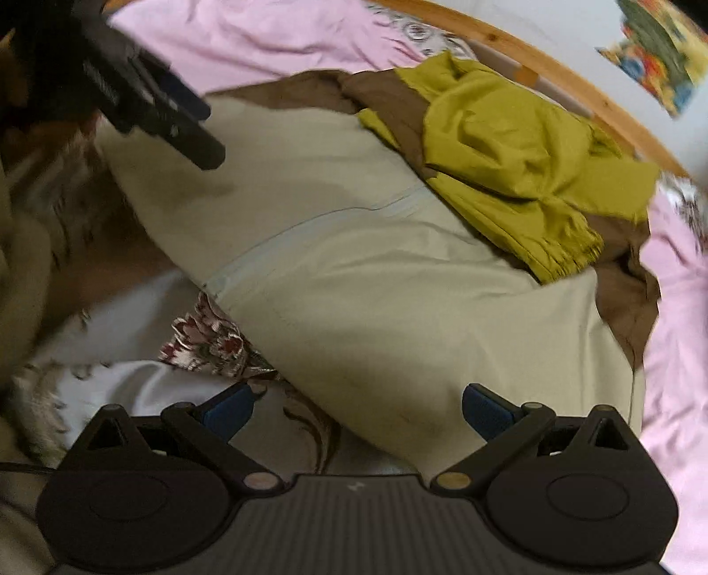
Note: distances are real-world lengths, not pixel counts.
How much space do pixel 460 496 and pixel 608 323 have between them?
27.2 cm

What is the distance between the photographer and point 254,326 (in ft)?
0.569

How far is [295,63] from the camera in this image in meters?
0.396

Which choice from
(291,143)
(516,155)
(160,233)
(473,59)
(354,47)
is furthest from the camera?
(473,59)

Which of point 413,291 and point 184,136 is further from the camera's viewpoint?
point 413,291

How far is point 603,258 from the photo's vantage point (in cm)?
30.2

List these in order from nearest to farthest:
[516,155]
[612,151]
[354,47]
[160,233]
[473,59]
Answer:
[160,233], [516,155], [612,151], [354,47], [473,59]

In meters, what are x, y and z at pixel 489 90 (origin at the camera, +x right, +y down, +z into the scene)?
(0.197, -0.328, 0.389)

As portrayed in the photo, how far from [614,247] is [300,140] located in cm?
38.1

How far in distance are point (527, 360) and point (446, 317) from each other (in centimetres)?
6.5

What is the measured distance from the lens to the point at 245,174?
234 mm

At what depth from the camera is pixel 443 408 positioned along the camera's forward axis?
0.532ft

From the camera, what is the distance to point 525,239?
26.9 cm

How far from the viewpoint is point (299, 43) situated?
388 mm

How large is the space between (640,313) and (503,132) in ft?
0.941

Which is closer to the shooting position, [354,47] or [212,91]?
[212,91]

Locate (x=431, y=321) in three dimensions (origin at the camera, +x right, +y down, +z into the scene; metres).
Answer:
(0.042, 0.008, 0.191)

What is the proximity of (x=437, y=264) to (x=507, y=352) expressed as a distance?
78mm

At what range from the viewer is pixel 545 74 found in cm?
47.6

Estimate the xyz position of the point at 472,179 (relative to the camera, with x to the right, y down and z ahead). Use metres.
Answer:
(0.120, -0.136, 0.315)

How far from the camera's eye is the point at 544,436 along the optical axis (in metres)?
0.074

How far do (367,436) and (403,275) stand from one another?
10.5 centimetres

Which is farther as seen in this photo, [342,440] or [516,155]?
[516,155]
